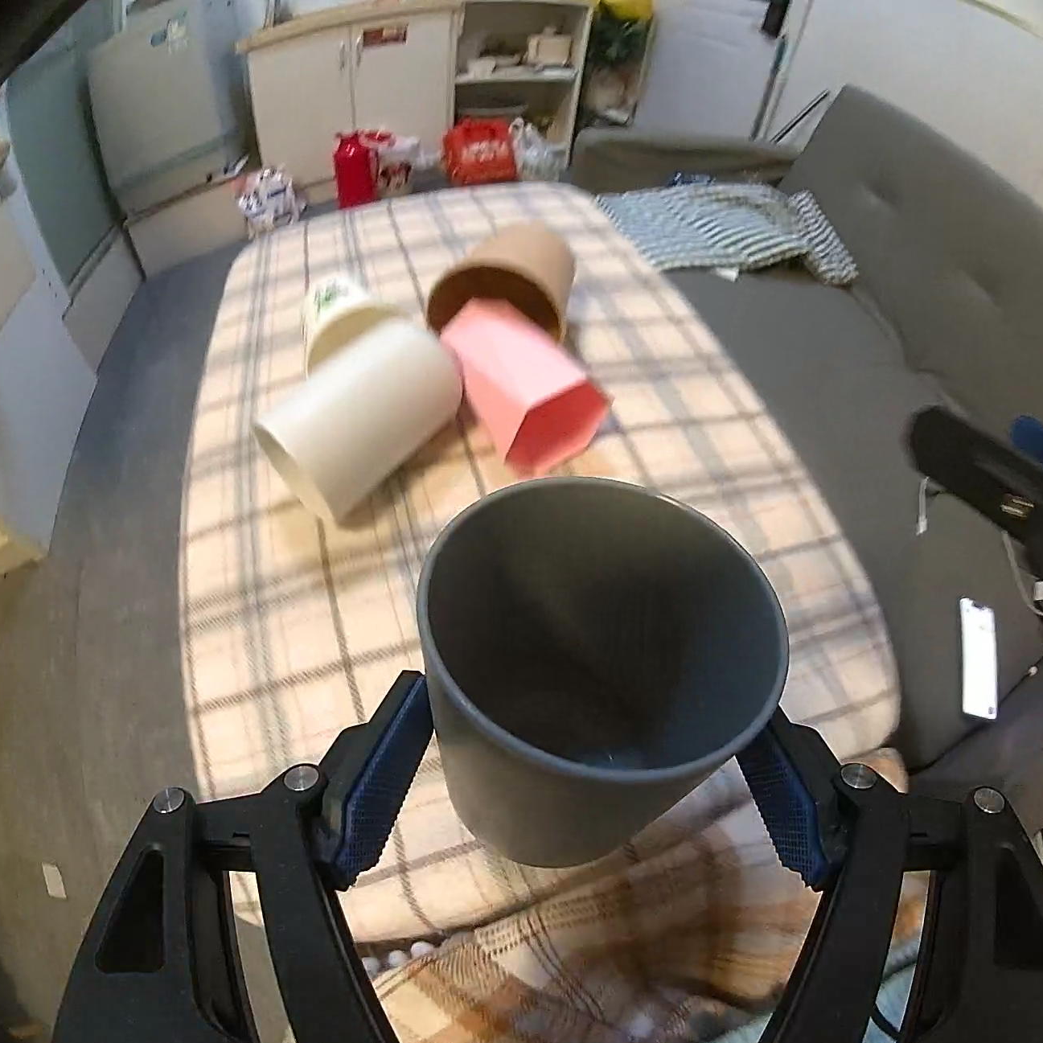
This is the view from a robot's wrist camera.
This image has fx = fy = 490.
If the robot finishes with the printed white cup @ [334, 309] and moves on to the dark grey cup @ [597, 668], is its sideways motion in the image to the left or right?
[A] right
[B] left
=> [A] right
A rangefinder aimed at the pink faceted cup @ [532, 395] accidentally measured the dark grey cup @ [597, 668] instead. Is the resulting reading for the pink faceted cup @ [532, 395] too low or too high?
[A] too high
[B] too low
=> [B] too low
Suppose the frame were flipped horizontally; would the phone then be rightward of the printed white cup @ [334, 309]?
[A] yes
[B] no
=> [B] no
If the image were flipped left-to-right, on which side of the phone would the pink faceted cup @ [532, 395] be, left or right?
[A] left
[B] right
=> [B] right
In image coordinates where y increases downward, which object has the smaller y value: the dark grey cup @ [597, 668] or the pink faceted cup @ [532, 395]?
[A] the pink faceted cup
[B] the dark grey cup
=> [A] the pink faceted cup
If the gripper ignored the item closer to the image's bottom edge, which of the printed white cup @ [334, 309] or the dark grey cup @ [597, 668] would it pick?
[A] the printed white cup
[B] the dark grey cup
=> [A] the printed white cup
